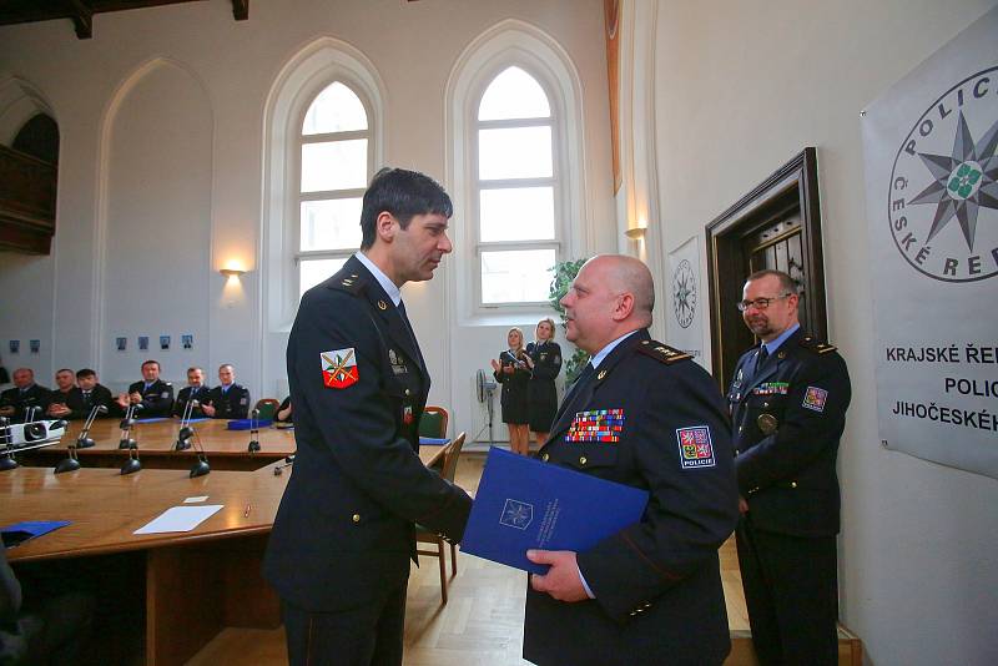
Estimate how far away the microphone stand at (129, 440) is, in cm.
259.6
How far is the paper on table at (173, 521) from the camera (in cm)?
164.1
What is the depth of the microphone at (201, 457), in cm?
224.4
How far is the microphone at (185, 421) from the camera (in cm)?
295.1
